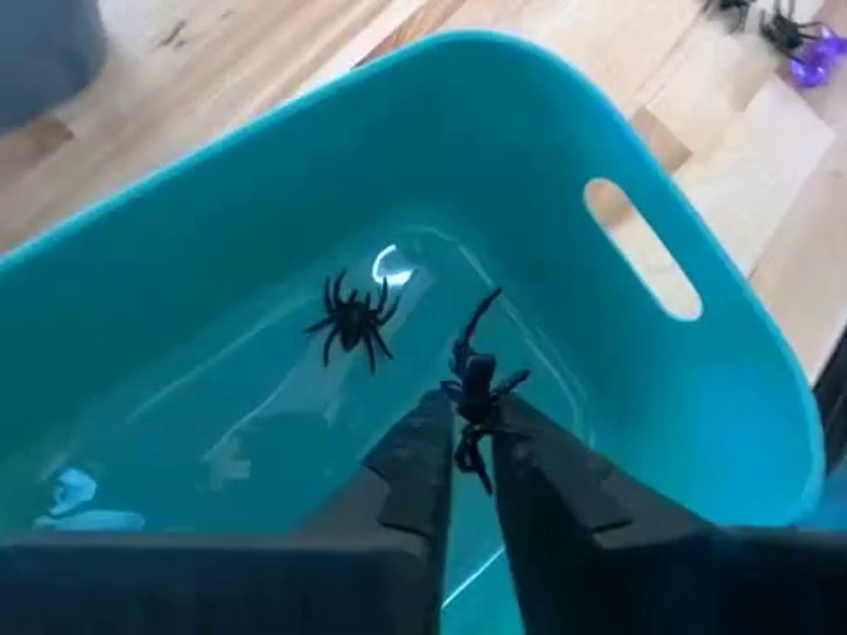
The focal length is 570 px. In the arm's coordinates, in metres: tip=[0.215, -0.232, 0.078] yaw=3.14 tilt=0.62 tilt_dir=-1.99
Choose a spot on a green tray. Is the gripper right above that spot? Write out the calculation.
Green tray: at (703, 381)
Spot straight below the gripper: (383, 432)
Offset right in the image ~ 0.080 m
Offset up in the image ~ 0.012 m
Image right, in the arm's axes = (cos(yaw), sin(yaw)) = (cos(3.14), sin(3.14)) = (-1.000, 0.002)
Image up, in the arm's axes = (-sin(yaw), cos(yaw)) = (-0.002, -1.000)
Move = offset right * image right + offset up * image up = 0.080 * (-1.000, 0.002) + 0.012 * (-0.002, -1.000) = (-0.080, -0.012) m
Target = tip + move = (0.215, -0.232) + (-0.080, -0.012) = (0.135, -0.244) m
Length of the move = sqrt((-0.080)**2 + (-0.012)**2) = 0.081 m
Lined up (within 0.02 m)? 0.081 >= 0.02, so no
